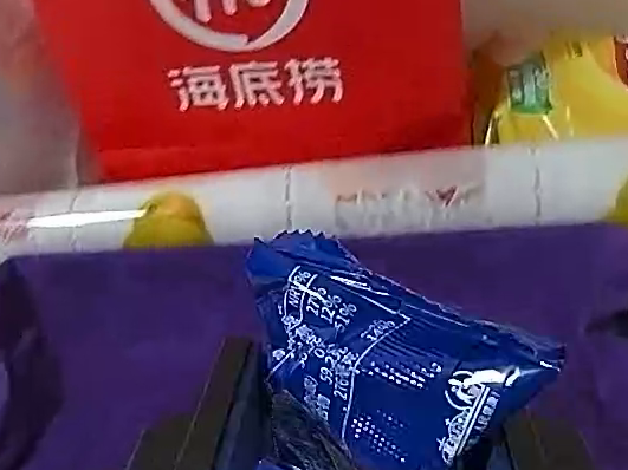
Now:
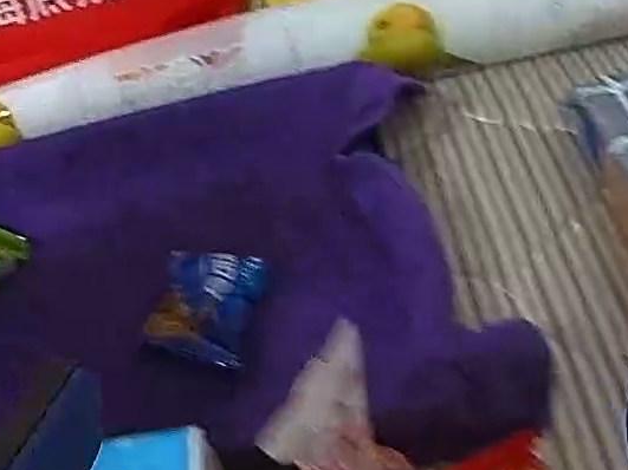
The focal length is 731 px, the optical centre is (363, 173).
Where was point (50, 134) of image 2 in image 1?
[245, 243]
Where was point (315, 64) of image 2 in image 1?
[557, 218]
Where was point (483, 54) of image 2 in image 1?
out of view
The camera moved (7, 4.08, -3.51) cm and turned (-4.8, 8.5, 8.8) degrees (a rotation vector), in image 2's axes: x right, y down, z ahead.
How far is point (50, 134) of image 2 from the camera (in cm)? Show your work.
In image 1: (245, 243)
Lens distortion: too large to triangulate
Estimated depth ≈ 39.3 cm
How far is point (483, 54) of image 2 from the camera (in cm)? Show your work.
In image 1: out of view, so can't triangulate
Estimated depth ≈ 41.8 cm
